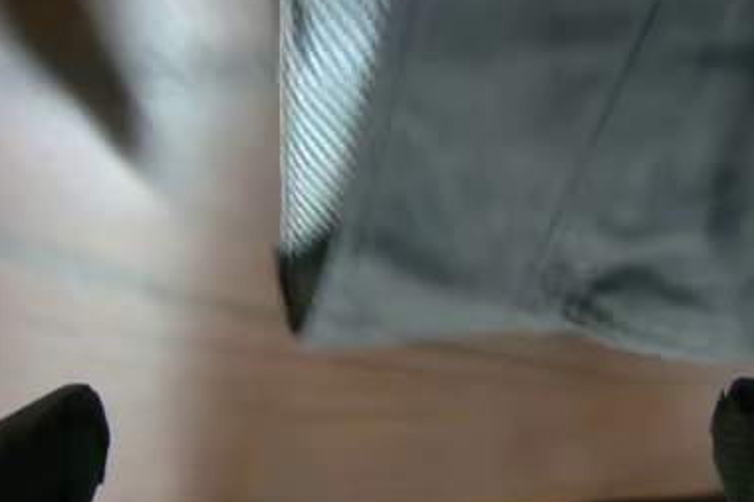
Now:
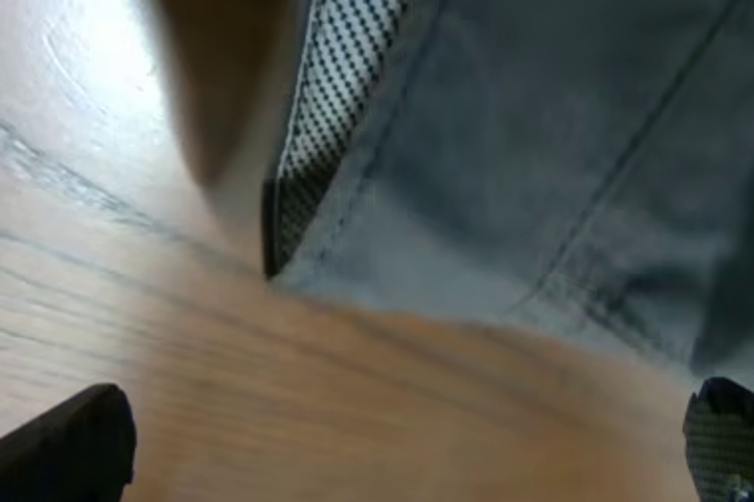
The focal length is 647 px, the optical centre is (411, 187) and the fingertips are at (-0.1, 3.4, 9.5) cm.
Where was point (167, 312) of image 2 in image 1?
[214, 361]
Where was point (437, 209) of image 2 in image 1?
[419, 263]
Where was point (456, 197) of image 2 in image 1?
[432, 251]
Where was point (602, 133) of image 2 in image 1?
[542, 180]
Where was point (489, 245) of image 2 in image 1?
[468, 281]
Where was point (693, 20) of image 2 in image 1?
[600, 80]
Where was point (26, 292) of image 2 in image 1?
[85, 366]
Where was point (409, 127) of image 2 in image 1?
[382, 208]
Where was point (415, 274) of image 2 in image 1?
[416, 314]
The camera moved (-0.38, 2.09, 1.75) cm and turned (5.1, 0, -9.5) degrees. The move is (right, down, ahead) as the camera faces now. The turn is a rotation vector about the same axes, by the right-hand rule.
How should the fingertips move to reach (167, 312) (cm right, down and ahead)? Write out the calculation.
Match in image 1: (214, 361)
Lens distortion: small
Without the rotation = (214, 361) rotated by (-5.1, 0, 9.5) degrees = (177, 388)
Shift in y = 388 - 312 = 76 px
Pixels from centre = 388 - 187 = 201 px
Depth = (focal length * move down - pixels from centre * move ahead) / shift = (647 * 2.09 - 201 * 1.75) / 76 = (1352.23 - 351.75) / 76 = 1000.48 / 76 = 13.2 cm
Right of the camera = (x - centre x) * depth / focal length = (167 - 411) * 13.2 / 647 = -5.0 cm
Down from the camera = (y - centre y) * depth / focal length = (312 - 187) * 13.2 / 647 = 2.6 cm
Offset = (right, down, depth) - fingertips = (-5.0, 2.6, 13.2) - (-0.1, 3.4, 9.5) = (-4.9, -0.8, 3.7) cm
Would the fingertips close on that exact spot? no
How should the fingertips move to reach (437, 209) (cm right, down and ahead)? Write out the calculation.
Match in image 1: (419, 263)
Lens distortion: small
Without the rotation = (419, 263) rotated by (-5.1, 0, 9.5) degrees = (401, 322)
Shift in y = 322 - 209 = 113 px
Pixels from centre = 322 - 187 = 135 px
Depth = (focal length * move down - pixels from centre * move ahead) / shift = (647 * 2.09 - 135 * 1.75) / 113 = (1352.23 - 236.25) / 113 = 1115.98 / 113 = 9.9 cm
Right of the camera = (x - centre x) * depth / focal length = (437 - 411) * 9.9 / 647 = 0.4 cm
Down from the camera = (y - centre y) * depth / focal length = (209 - 187) * 9.9 / 647 = 0.3 cm
Offset = (right, down, depth) - fingertips = (0.4, 0.3, 9.9) - (-0.1, 3.4, 9.5) = (0.5, -3.1, 0.4) cm
Would the fingertips close on that exact spot? no
